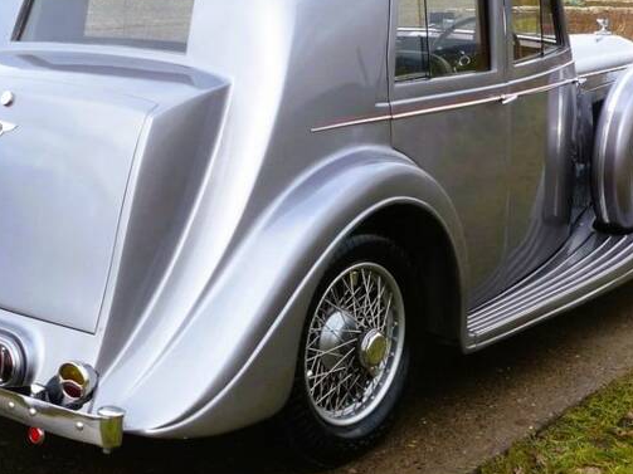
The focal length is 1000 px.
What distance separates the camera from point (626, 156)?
4.61 meters

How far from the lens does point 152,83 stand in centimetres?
307

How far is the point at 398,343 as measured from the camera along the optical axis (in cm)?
360

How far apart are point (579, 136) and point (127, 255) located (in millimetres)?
2605

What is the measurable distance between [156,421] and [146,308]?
1.13ft

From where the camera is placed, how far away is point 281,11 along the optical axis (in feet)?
10.3

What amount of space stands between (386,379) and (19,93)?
1595 millimetres

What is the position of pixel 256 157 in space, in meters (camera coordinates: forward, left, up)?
(2.99, 0.18, 0.24)

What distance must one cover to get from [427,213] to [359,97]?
0.48 metres

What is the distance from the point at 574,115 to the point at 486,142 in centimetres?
87

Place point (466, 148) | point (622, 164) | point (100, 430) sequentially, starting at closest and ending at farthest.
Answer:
point (100, 430)
point (466, 148)
point (622, 164)

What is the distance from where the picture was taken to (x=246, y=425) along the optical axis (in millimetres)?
2877

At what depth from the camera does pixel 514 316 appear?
3955mm

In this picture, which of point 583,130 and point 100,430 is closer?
point 100,430

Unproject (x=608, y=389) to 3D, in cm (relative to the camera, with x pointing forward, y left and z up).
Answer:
(414, -120, -63)

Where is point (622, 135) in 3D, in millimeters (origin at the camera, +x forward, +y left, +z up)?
(4586, -1399, 467)

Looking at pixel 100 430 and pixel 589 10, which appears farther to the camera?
pixel 589 10

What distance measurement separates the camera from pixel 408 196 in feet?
11.1

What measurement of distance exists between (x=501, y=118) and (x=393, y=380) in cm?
117

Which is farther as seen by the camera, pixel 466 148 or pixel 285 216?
pixel 466 148

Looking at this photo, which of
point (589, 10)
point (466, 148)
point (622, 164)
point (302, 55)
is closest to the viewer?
point (302, 55)

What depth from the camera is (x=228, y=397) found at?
2814mm

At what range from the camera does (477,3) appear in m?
3.97
